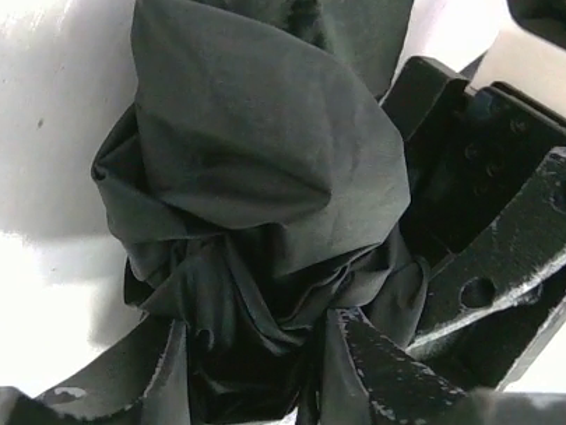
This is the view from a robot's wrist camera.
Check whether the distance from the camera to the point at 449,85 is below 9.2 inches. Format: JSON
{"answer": true}

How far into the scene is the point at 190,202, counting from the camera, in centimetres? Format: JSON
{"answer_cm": 10.1}

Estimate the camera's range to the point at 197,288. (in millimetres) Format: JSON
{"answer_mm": 103}

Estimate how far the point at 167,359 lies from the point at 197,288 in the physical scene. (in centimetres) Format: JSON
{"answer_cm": 1.6}

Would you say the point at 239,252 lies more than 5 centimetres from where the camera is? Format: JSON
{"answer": true}

